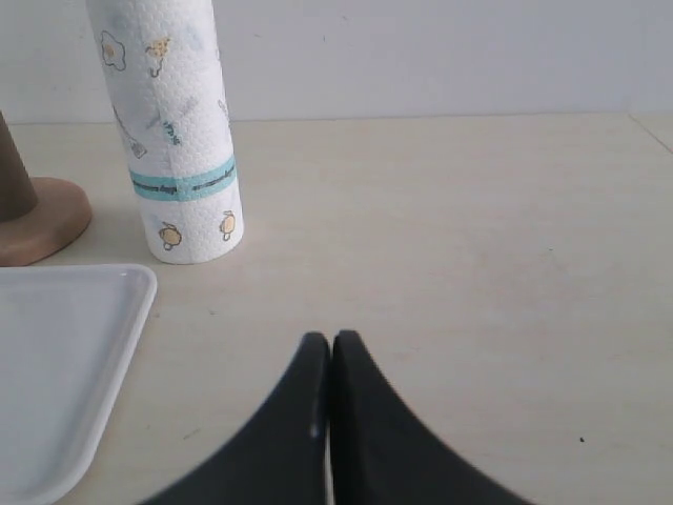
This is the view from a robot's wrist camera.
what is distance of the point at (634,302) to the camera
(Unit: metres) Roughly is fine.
Somewhere near 0.38 m.
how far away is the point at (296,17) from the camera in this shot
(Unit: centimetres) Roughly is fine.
About 59 cm.
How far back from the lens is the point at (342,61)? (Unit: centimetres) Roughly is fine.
62 cm.
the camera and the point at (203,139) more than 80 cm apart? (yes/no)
no
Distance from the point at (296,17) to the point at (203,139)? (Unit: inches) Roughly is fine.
Roughly 11 in in a straight line.
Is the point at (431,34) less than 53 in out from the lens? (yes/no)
yes
